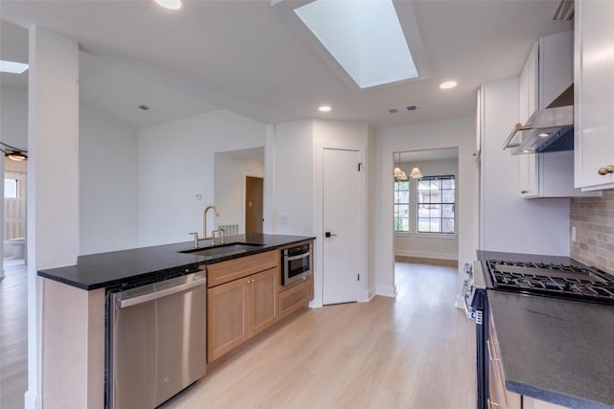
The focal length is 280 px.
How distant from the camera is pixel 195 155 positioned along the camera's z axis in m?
5.54

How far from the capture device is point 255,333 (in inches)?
103

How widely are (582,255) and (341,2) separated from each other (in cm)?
262

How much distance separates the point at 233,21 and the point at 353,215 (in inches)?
107

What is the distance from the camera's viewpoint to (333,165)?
148 inches

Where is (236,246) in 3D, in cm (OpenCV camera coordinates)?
(-77, 46, 304)

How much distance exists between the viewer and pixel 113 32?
1.83m

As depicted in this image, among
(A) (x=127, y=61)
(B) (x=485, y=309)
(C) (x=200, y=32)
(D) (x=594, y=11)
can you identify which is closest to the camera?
(D) (x=594, y=11)

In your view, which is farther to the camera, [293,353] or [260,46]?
[293,353]

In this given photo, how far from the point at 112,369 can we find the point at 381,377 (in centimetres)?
183

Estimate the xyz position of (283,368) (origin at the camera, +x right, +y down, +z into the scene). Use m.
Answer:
(-0.19, 1.35, 2.31)

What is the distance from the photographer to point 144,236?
20.9 feet

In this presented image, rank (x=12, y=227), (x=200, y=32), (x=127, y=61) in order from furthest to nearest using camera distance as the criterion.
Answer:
(x=12, y=227)
(x=127, y=61)
(x=200, y=32)

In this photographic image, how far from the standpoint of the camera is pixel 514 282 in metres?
1.48

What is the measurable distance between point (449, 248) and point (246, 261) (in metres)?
5.98

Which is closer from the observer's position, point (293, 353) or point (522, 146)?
point (522, 146)

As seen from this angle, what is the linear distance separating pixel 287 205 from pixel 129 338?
2.48 metres

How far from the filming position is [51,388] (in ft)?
5.53

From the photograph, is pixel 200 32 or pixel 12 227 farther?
pixel 12 227

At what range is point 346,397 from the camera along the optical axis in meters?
1.97

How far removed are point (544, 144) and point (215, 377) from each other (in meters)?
2.73

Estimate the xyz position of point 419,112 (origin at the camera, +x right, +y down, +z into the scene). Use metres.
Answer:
(1.40, -1.14, 3.47)

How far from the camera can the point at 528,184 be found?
6.57ft
